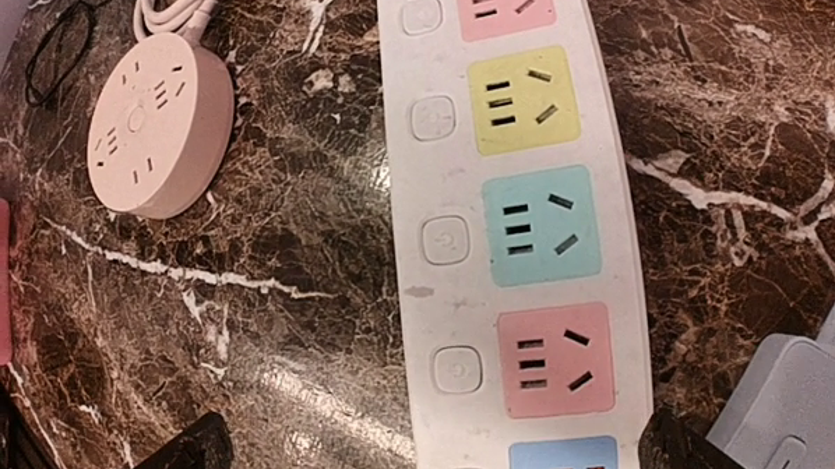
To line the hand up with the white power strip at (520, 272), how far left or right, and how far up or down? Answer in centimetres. 2.6 centimeters right; 0.7 centimeters up.
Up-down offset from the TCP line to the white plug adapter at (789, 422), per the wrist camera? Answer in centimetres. 2.1 centimeters down.
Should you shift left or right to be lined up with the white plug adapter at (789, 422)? Right.
